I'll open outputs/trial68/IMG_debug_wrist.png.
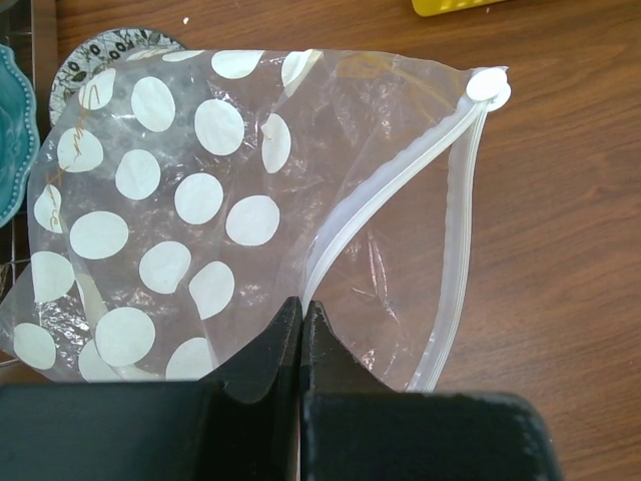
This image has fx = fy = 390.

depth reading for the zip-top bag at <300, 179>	8.7 inches
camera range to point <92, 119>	8.7 inches
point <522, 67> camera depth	13.1 inches
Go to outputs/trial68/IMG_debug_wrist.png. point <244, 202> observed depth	8.7 inches
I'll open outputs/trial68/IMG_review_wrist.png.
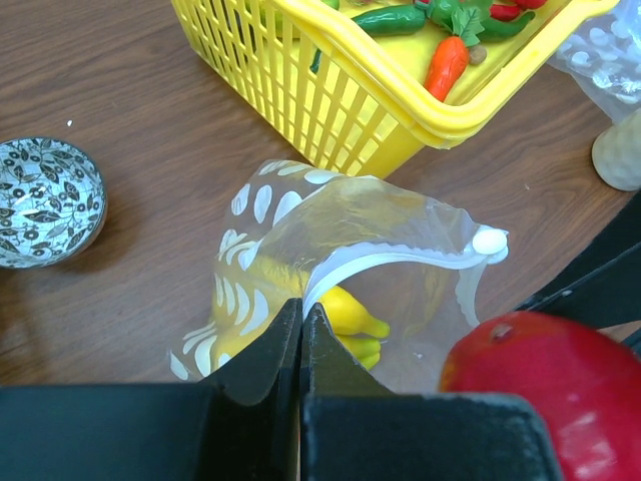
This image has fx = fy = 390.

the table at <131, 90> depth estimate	16.4 inches
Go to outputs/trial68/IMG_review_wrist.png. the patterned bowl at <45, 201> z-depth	14.5 inches
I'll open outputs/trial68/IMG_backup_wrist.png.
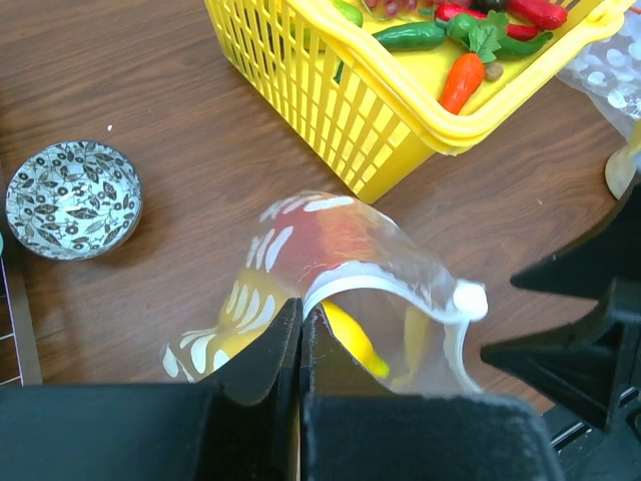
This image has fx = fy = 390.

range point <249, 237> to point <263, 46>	7.4 inches
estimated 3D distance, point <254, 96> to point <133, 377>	13.0 inches
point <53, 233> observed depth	14.8 inches
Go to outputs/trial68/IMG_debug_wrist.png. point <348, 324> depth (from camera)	12.0 inches
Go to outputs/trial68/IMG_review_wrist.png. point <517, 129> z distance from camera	18.9 inches
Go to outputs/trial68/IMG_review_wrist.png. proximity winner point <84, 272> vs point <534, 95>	point <84, 272>
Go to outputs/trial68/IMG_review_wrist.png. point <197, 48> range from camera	15.9 inches
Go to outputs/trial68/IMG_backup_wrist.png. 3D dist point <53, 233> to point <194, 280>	5.5 inches
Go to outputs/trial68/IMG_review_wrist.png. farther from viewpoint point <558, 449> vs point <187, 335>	point <187, 335>
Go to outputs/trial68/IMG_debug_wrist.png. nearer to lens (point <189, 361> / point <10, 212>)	point <189, 361>
